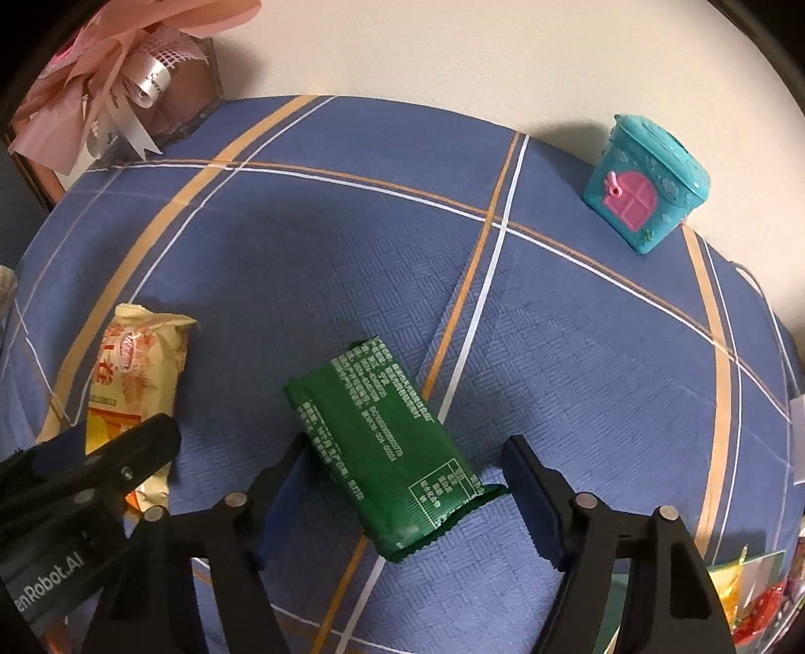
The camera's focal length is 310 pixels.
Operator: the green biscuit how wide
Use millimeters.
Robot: 38 millimetres
